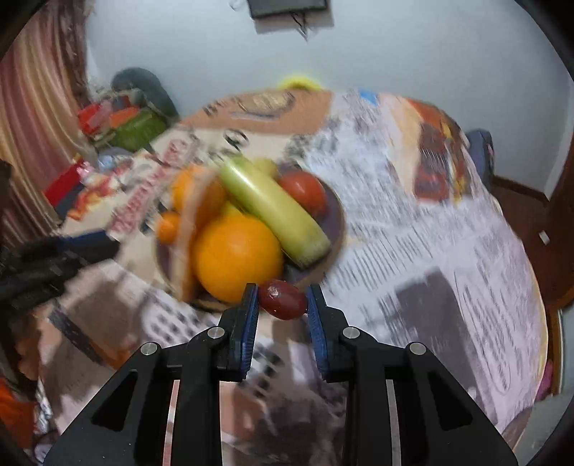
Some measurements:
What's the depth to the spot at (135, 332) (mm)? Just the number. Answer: 160
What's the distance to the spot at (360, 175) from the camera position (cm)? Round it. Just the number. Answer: 26
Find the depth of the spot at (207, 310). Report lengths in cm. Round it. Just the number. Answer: 17
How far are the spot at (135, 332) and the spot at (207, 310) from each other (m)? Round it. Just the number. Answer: 0.08
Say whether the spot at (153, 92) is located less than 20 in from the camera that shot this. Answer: no
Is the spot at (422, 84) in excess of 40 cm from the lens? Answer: yes
